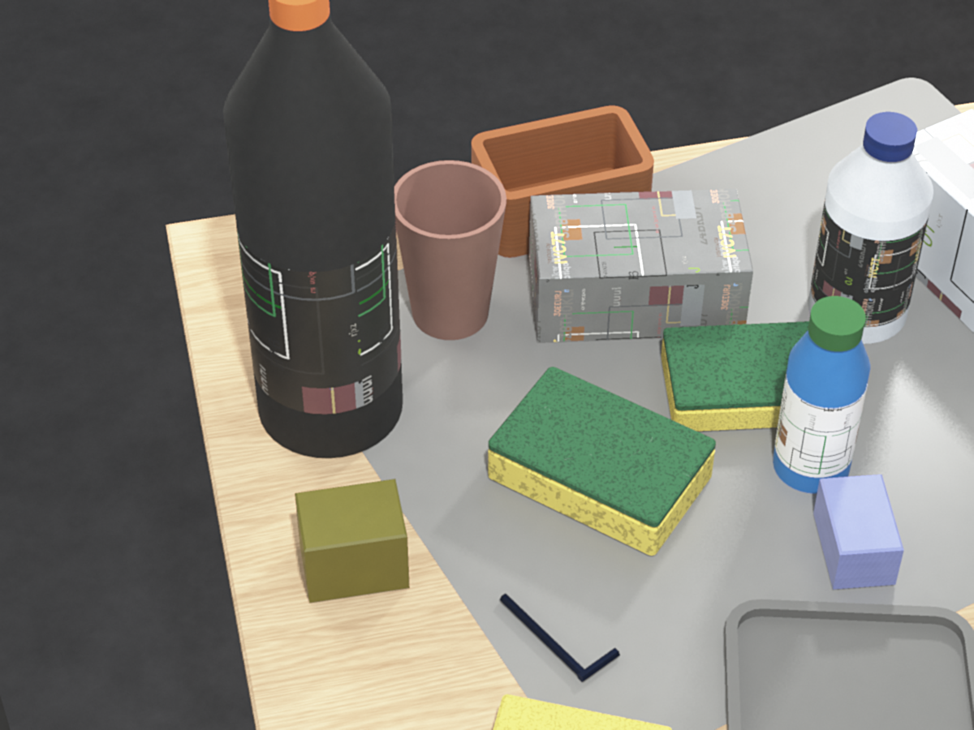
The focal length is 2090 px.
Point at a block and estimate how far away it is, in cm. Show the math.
Location: (858, 531)
Edges: (844, 476), (872, 586)
Size in pixels = sqrt((872 - 844)**2 + (586 - 476)**2) = 114 px
True size ~ 6.3 cm
Depth = focal length * true size / size in pixels = 2090 * 6.3 / 114 = 115.5 cm
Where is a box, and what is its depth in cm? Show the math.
Location: (637, 264)
Edges: (530, 269), (751, 261)
Size in pixels = sqrt((751 - 530)**2 + (269 - 261)**2) = 221 px
True size ~ 13.4 cm
Depth = focal length * true size / size in pixels = 2090 * 13.4 / 221 = 126.7 cm
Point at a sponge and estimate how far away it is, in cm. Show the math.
Location: (601, 460)
Edges: (510, 414), (693, 502)
Size in pixels = sqrt((693 - 510)**2 + (502 - 414)**2) = 203 px
True size ~ 11.7 cm
Depth = focal length * true size / size in pixels = 2090 * 11.7 / 203 = 120.5 cm
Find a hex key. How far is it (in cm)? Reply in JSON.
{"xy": [556, 646], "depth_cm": 114.0}
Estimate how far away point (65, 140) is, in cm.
265.0
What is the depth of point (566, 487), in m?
1.190
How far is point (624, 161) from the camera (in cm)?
138.2
